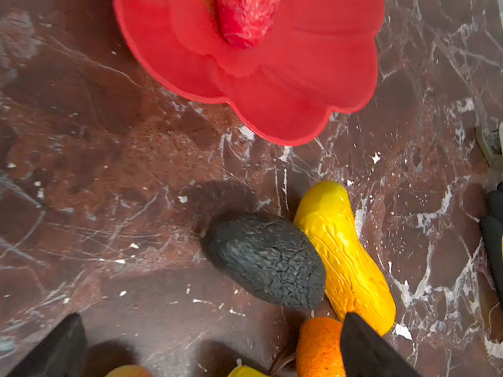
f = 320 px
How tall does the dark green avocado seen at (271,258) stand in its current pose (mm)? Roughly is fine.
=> 48 millimetres
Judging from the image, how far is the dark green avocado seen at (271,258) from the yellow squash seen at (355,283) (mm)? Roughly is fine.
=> 86 millimetres
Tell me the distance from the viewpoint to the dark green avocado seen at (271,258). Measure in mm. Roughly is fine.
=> 194 millimetres
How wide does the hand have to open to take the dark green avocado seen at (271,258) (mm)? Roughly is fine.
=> 48 millimetres
